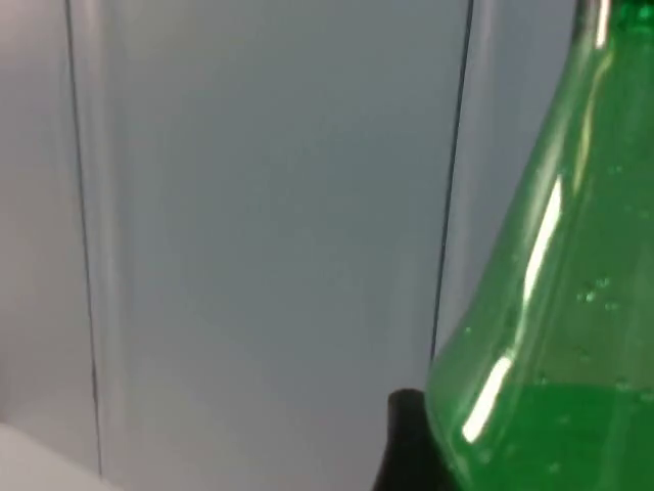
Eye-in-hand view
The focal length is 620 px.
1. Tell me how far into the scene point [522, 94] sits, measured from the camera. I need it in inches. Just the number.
15
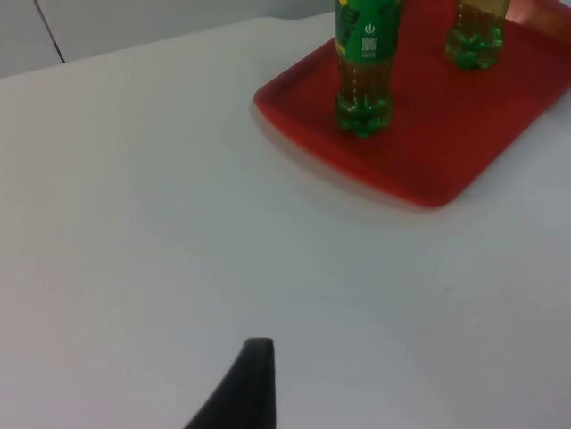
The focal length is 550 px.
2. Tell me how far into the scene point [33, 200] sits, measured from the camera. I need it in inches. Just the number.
22
